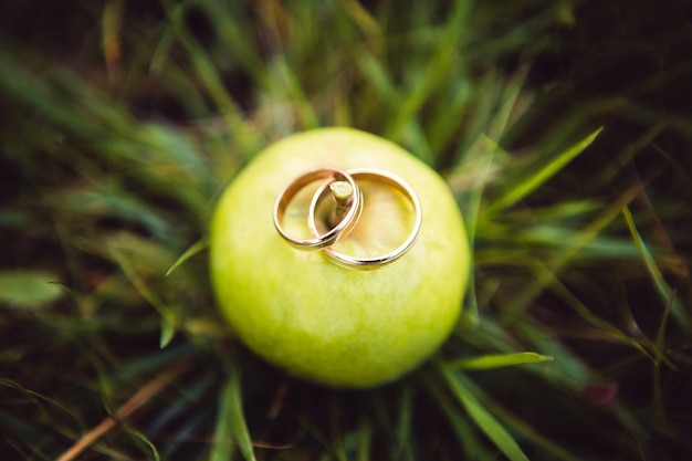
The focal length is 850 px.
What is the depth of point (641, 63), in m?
0.243
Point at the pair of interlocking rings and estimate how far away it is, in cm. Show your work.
Location: (344, 212)
Edge pixels: (274, 203), (421, 221)
Apparent size = √((421 - 274)² + (221 - 203)²) = 148 px
Actual size ≈ 3.0 cm
Distance from the camera = focal length · actual size / apparent size = 850 · 3.0 / 148 = 17.2 cm
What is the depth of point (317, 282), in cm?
16.8
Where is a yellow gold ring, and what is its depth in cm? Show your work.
Location: (383, 258)
Edge pixels: (327, 257), (411, 188)
Apparent size = √((411 - 327)² + (257 - 188)²) = 109 px
Actual size ≈ 2.1 cm
Distance from the camera = focal length · actual size / apparent size = 850 · 2.1 / 109 = 16.4 cm
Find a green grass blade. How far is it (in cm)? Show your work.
Location: (658, 275)
Edge pixels: (622, 208), (689, 332)
Apparent size = √((689 - 622)² + (332 - 208)²) = 141 px
Actual size ≈ 3.2 cm
Distance from the camera = focal length · actual size / apparent size = 850 · 3.2 / 141 = 19.3 cm
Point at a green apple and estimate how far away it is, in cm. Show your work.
Location: (327, 292)
Edge pixels: (217, 210), (455, 318)
Apparent size = √((455 - 217)² + (318 - 210)²) = 261 px
Actual size ≈ 5.5 cm
Distance from the camera = focal length · actual size / apparent size = 850 · 5.5 / 261 = 17.9 cm
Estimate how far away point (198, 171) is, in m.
0.233
